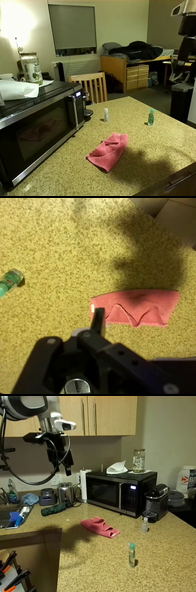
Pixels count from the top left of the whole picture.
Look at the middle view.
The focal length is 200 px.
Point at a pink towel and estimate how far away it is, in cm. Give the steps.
Position in the image: (143, 297)
Edge pixels: (90, 309), (174, 307)
Size in the image = √((174 - 90)² + (309 - 307)²) = 84 px
True size ≈ 26.3 cm
Distance = focal length × true size / size in the image = 200 × 26.3 / 84 = 62.6 cm
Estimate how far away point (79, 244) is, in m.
0.528
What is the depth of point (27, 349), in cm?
67.3
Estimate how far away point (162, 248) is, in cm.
55.2
